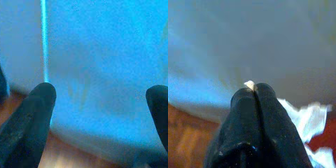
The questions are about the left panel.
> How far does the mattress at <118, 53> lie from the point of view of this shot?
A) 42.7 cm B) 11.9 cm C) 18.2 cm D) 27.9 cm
D
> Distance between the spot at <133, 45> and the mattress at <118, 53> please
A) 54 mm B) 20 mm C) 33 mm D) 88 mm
C
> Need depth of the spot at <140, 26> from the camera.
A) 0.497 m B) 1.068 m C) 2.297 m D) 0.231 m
D
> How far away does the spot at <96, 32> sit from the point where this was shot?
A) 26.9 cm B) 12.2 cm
A
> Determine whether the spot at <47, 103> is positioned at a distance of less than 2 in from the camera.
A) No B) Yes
A
